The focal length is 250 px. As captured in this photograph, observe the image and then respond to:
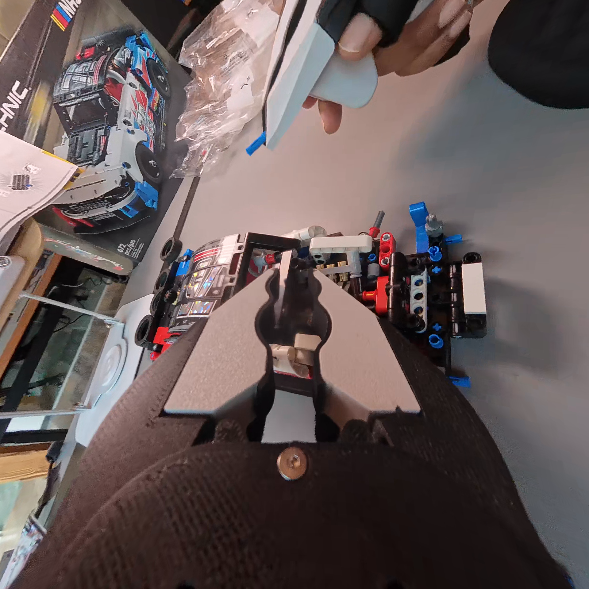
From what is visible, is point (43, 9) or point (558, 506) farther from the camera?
point (43, 9)

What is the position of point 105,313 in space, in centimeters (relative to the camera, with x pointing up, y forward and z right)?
(-22.4, 288.6, -220.2)

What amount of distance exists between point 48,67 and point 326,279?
55.5cm

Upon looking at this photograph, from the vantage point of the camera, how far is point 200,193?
0.44m

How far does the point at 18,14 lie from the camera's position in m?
1.10

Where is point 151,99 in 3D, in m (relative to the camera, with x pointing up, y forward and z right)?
(0.358, 0.454, -0.263)

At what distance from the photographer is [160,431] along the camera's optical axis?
0.194 feet

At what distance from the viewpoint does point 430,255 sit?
5.33 inches

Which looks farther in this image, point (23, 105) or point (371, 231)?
point (23, 105)

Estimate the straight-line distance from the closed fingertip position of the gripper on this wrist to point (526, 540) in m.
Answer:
0.13

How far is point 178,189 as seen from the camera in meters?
0.52

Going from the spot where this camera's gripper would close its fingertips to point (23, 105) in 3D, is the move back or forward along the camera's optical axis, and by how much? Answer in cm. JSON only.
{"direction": "forward", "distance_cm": 20.4}

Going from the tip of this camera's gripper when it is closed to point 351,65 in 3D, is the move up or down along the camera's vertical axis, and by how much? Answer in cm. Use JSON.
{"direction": "up", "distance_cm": 12.1}

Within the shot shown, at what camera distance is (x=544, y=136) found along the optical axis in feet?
0.46

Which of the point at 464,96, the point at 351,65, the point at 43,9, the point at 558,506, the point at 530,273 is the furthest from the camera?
the point at 43,9

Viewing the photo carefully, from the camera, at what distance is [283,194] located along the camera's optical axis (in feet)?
0.92

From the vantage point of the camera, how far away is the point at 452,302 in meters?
0.12

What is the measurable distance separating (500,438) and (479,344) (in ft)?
0.14

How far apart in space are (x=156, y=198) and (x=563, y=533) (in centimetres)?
62.5

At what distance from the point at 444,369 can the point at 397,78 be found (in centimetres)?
26.3

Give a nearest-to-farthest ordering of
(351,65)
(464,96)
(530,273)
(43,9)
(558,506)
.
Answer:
(558,506) < (530,273) < (351,65) < (464,96) < (43,9)

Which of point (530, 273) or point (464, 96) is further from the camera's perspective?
point (464, 96)

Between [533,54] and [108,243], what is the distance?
587 millimetres

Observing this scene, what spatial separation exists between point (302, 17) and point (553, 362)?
0.21m

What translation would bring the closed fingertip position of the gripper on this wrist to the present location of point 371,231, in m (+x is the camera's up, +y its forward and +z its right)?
(0.028, 0.014, 0.052)

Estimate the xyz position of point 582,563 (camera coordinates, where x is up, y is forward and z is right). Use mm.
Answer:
(-95, 87, 102)

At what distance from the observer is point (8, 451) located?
1.68 m
